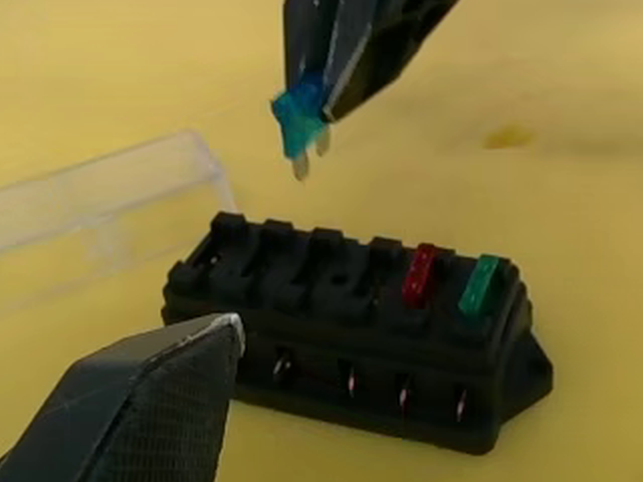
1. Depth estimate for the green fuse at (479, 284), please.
roughly 18.0 centimeters
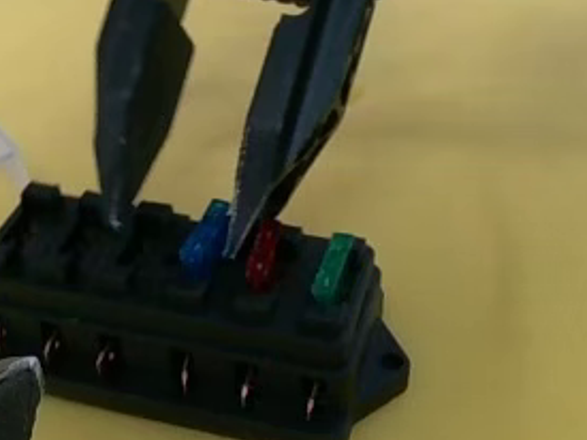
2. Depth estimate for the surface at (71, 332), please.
roughly 18.2 centimeters
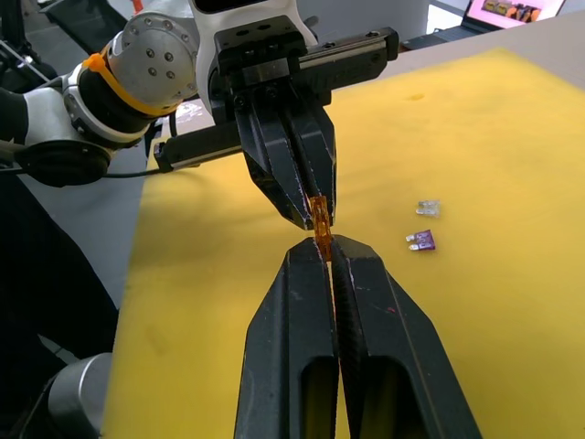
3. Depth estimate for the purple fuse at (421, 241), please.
roughly 27.8 centimeters
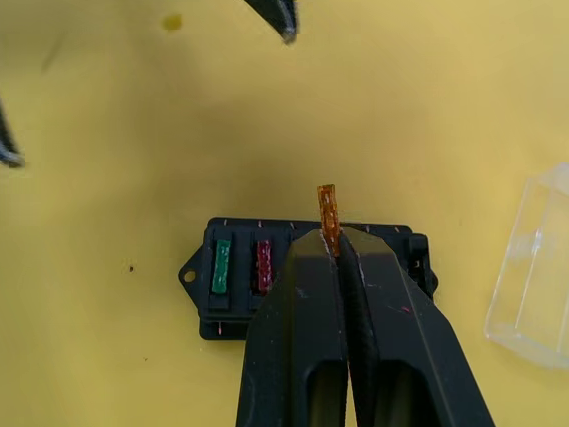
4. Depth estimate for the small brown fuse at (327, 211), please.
roughly 10.0 centimeters
